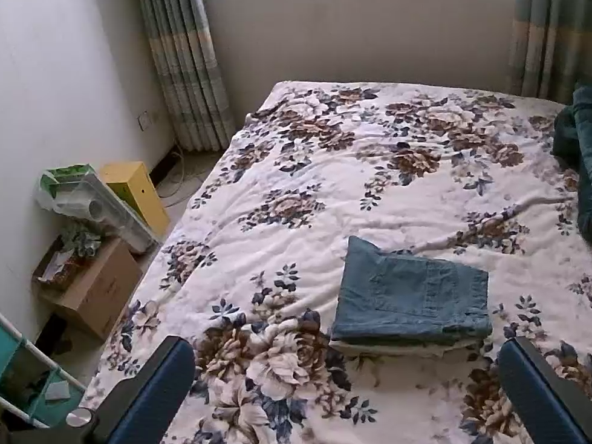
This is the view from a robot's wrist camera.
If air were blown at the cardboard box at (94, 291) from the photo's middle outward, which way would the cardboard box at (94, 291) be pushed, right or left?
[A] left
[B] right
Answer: A
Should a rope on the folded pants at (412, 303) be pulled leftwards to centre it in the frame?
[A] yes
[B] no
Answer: A
